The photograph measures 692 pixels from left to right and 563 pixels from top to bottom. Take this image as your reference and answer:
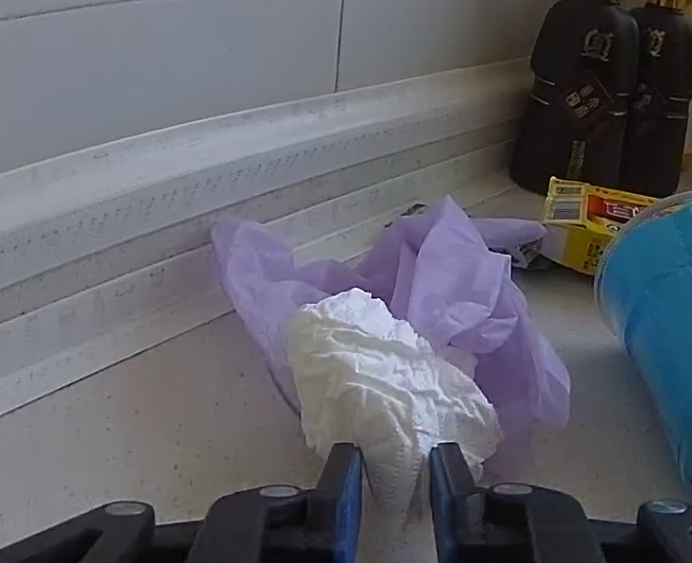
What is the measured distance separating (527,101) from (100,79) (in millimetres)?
240

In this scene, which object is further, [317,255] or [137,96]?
[317,255]

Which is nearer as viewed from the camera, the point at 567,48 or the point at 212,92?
the point at 212,92

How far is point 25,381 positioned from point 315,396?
110mm

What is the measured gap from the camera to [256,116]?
0.259 m

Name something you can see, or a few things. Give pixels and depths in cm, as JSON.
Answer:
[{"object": "crumpled white tissue", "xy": [382, 373], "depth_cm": 14.4}, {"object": "white trim strip", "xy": [23, 221], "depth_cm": 19.3}, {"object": "purple plastic glove", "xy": [458, 278], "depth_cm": 19.7}]

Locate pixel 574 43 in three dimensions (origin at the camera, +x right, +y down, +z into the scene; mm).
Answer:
(117, -124, 329)

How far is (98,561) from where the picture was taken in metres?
0.075

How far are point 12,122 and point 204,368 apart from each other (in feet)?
0.325

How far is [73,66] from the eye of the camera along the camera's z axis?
198mm

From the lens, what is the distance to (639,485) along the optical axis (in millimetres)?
180

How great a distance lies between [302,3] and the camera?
10.03 inches

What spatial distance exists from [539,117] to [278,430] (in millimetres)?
240

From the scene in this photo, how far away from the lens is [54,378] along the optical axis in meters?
0.205

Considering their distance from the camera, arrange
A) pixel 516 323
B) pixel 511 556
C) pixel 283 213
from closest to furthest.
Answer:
1. pixel 511 556
2. pixel 516 323
3. pixel 283 213

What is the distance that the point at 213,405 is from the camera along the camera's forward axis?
0.669 ft

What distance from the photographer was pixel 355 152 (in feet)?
0.969

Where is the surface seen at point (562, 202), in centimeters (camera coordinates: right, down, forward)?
(9.6, -3.5, 29.5)
